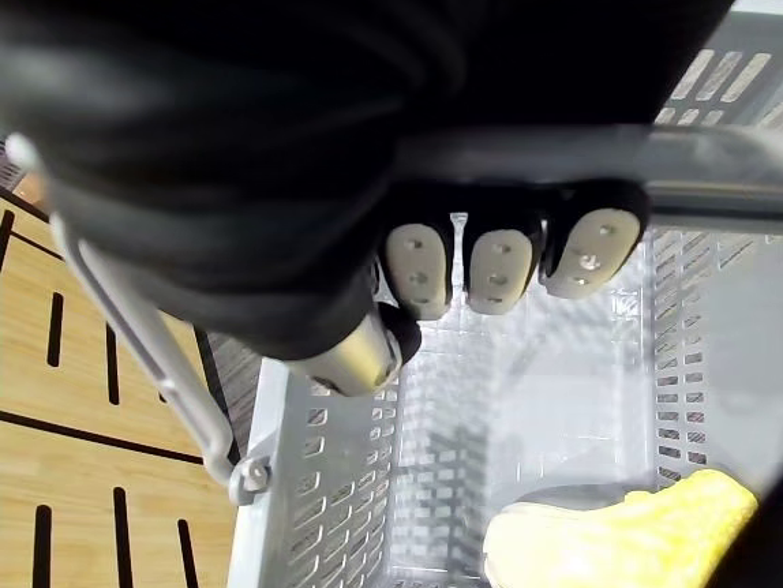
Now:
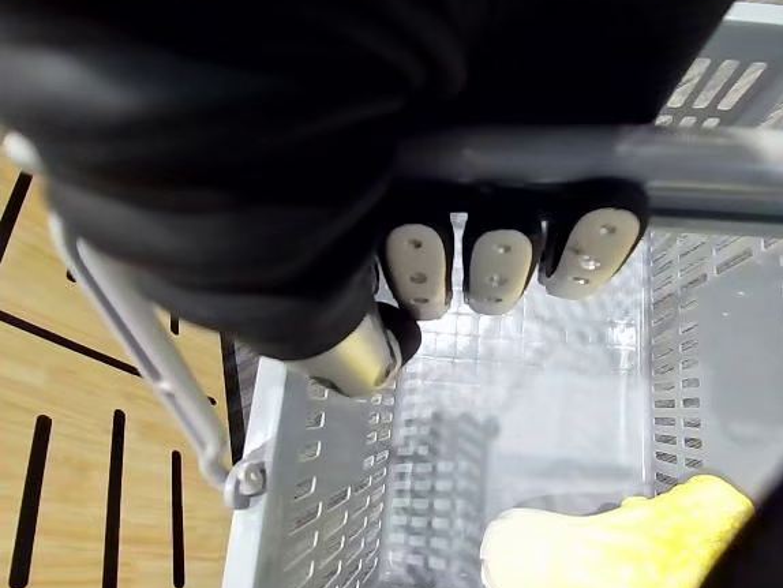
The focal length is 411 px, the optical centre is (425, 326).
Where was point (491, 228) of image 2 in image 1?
on the gripper
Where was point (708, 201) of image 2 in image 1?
on the gripper
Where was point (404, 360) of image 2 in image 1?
on the gripper
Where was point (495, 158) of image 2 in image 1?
moved
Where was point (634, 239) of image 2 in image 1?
on the gripper
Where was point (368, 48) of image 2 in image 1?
on the gripper
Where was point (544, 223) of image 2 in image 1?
on the gripper
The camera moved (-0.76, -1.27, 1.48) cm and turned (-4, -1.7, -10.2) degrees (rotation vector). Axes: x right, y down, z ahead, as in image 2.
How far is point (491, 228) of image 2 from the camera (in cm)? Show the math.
In image 1: it moves with the camera, so can't triangulate
Depth ≈ 7.8 cm
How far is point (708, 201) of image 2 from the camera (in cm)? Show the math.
In image 1: it moves with the camera, so can't triangulate
Depth ≈ 7.7 cm
